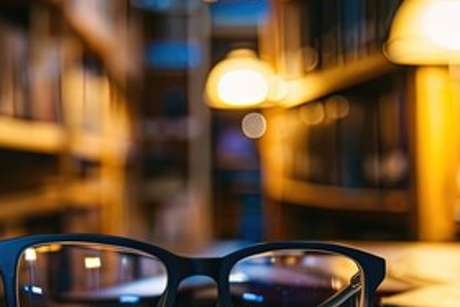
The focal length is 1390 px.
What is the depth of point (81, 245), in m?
0.467
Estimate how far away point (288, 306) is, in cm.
50.0
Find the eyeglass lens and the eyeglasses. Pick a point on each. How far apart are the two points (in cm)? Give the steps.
Eyeglass lens: at (87, 304), depth ≈ 50.7 cm
Eyeglasses: at (142, 288), depth ≈ 49.2 cm
Gap in the image plane ≈ 2.1 cm
Depth gap = 50.7 − 49.2 = 1.5 cm
Total distance = √(gap in the image plane² + depth gap²) = √(2.1² + 1.5²) = 2.6 cm
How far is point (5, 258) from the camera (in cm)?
45.2
